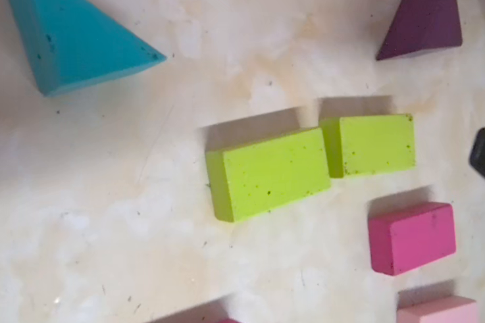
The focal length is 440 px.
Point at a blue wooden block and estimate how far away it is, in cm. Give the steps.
Pixel: (83, 50)
Edges: (36, 81), (91, 4)
Size in the image = √((91 - 36)² + (81 - 4)²) = 95 px
Physical size ≈ 3.3 cm
Depth = focal length × physical size / size in the image = 440 × 3.3 / 95 = 15.3 cm
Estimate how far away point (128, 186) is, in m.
0.182
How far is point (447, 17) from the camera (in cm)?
24.9
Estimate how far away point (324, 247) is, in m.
0.236
